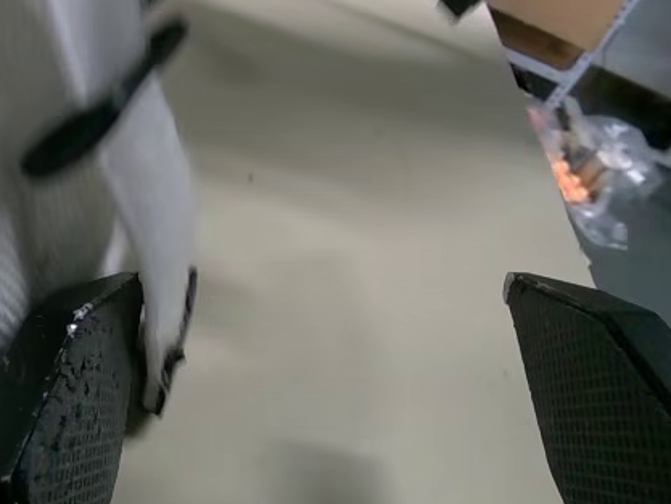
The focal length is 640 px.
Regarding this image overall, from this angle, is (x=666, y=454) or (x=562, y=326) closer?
(x=666, y=454)

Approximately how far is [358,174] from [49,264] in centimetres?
10.8

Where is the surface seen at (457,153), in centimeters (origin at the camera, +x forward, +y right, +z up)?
(20.2, 3.8, 3.1)

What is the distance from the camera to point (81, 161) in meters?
0.069

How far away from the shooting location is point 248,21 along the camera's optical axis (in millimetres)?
200

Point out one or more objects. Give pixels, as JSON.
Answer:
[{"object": "white strap", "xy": [155, 211]}]

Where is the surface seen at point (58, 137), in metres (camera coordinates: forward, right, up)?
(0.067, -0.030, 0.013)

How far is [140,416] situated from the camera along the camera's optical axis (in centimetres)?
10.1

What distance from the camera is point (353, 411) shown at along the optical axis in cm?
12.3

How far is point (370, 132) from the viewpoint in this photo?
0.621 ft

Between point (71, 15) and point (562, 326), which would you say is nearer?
point (71, 15)

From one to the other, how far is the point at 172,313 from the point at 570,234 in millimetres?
138

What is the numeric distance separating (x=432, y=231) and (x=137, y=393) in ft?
0.308

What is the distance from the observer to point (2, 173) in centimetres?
6.7

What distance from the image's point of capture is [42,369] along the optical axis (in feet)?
0.212

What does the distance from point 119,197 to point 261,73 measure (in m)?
0.116

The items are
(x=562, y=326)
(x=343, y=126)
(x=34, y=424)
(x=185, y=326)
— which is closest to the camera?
(x=34, y=424)

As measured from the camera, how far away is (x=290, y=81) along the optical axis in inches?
7.43
